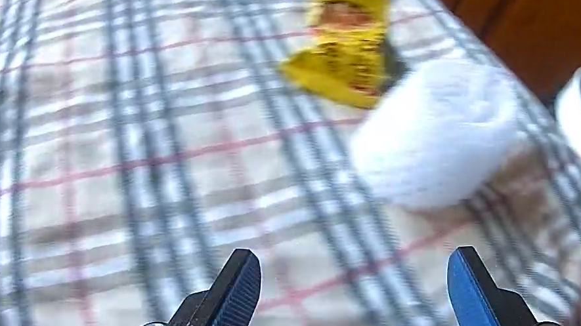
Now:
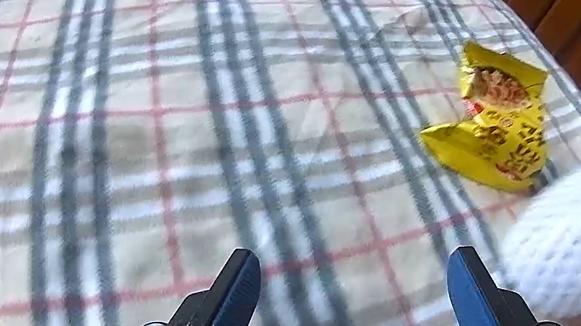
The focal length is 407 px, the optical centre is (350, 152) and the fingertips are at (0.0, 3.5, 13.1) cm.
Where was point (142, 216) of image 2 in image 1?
[48, 131]
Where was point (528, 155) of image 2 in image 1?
[366, 65]
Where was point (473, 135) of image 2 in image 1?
[317, 54]
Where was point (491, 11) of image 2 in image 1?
out of view
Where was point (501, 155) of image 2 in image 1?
[347, 71]
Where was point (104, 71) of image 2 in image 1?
[32, 39]
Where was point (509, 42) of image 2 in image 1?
out of view
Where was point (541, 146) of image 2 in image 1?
[377, 55]
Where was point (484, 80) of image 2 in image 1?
[334, 11]
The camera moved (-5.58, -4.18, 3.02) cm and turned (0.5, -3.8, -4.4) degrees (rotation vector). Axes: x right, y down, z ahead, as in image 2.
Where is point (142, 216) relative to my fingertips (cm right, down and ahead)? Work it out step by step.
Match in image 1: (48, 131)
Lens distortion: too large to triangulate
Estimated depth ≈ 13.2 cm
Right of the camera ≈ -7.5 cm
Down from the camera ≈ 2.3 cm
From the fingertips = (right, down, depth) − fingertips = (-7.5, 2.3, 13.2) − (0.0, 3.5, 13.1) = (-7.5, -1.2, 0.1) cm
Between the fingers? no
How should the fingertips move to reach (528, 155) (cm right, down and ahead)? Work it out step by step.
Match in image 1: (366, 65)
Lens distortion: too large to triangulate
Estimated depth ≈ 17.4 cm
Right of the camera ≈ 8.2 cm
Down from the camera ≈ 0.1 cm
From the fingertips = (right, down, depth) − fingertips = (8.2, 0.1, 17.4) − (0.0, 3.5, 13.1) = (8.2, -3.4, 4.3) cm
Between the fingers? no
